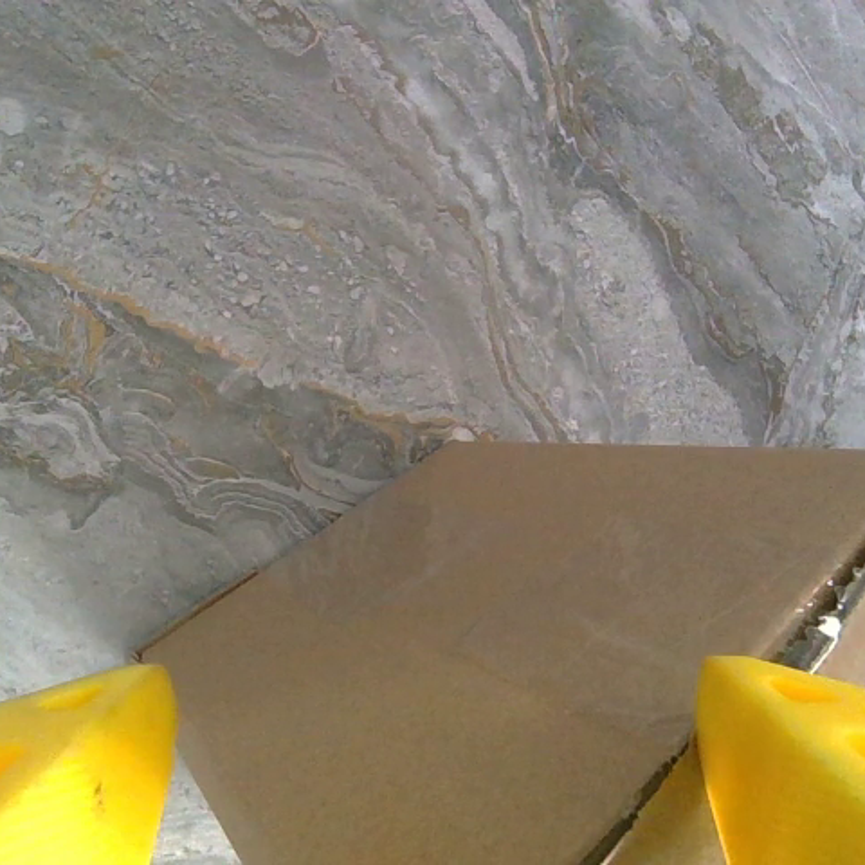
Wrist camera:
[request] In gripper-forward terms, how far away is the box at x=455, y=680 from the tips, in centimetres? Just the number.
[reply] 2.4
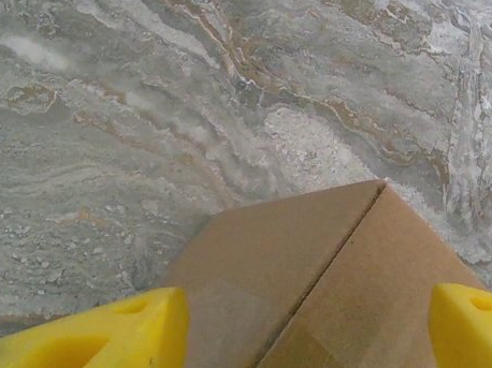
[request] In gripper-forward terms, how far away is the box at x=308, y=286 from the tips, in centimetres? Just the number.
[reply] 1.3
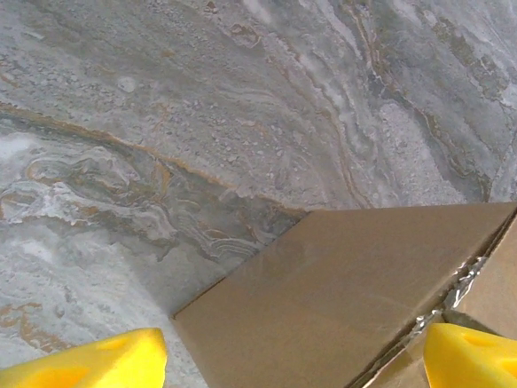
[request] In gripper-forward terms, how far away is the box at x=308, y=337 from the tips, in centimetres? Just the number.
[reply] 2.6
